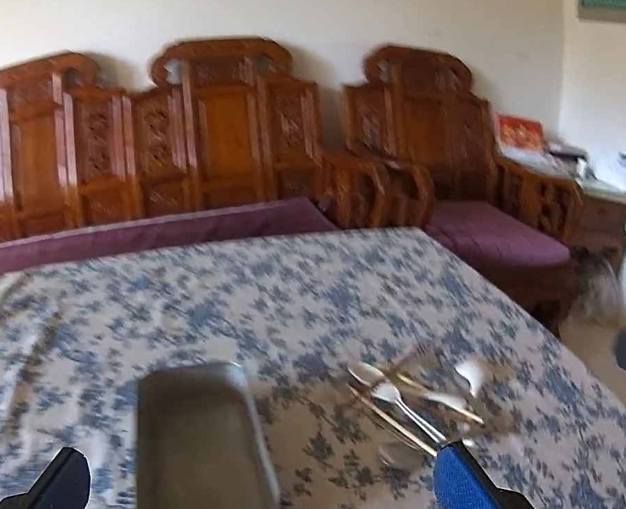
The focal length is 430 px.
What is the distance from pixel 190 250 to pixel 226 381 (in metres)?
0.475

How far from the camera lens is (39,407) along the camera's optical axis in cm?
42.9

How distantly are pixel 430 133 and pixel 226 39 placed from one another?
2.900ft

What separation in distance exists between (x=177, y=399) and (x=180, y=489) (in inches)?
5.00

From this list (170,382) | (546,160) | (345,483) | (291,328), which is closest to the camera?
(345,483)

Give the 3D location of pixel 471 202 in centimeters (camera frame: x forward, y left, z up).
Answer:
(175.4, -68.7, 24.2)

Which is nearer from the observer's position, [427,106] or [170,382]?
[170,382]

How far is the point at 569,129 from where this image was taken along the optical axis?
1.904 m

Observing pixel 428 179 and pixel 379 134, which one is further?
pixel 379 134

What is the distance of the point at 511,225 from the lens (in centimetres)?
146.9

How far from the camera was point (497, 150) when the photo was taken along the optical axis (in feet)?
5.945

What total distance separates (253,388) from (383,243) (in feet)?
1.809

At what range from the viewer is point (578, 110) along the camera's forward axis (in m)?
1.818

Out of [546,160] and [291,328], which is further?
[546,160]

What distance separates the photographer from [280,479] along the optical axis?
1.228 ft

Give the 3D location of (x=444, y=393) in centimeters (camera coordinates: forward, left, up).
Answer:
(48.5, -16.5, -16.4)

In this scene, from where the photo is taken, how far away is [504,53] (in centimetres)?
175.0

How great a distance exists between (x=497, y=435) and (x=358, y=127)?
4.559 ft

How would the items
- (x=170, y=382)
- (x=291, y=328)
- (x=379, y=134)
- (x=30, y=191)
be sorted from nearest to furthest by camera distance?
(x=170, y=382)
(x=291, y=328)
(x=30, y=191)
(x=379, y=134)

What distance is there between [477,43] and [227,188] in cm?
132.5

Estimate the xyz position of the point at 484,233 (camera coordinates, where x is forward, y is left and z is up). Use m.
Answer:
(1.336, -0.568, 0.087)

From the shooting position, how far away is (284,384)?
50.9 centimetres

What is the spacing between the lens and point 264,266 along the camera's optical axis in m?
0.819
